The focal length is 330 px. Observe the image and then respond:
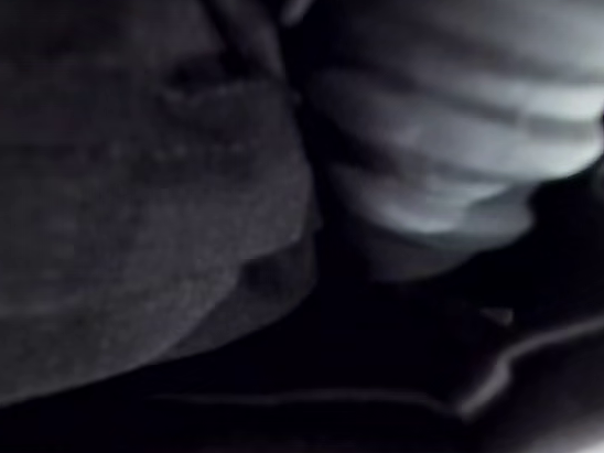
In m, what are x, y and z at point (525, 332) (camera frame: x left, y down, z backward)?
(-0.041, 0.020, -0.061)

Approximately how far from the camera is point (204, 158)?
0.212ft

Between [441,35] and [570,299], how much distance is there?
52 millimetres

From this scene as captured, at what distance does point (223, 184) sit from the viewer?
67 millimetres

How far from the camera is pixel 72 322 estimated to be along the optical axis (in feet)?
0.166

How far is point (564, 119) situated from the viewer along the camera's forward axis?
52 millimetres

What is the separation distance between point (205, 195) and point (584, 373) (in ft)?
0.245

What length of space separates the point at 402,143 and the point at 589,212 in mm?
42

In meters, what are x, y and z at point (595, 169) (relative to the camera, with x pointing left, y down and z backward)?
(-0.058, -0.011, -0.068)

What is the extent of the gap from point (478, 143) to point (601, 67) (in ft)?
0.056

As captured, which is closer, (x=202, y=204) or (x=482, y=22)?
(x=482, y=22)

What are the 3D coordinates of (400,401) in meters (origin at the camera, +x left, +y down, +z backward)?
(-0.018, 0.032, -0.059)

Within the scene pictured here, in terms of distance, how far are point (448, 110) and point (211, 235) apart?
0.049 m

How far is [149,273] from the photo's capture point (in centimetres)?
6.6

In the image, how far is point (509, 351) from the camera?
0.060 meters

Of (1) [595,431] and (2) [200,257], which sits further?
(2) [200,257]

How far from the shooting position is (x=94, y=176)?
0.207 feet

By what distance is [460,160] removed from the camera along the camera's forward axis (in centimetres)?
5.9

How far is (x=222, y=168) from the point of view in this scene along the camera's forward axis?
2.53 inches
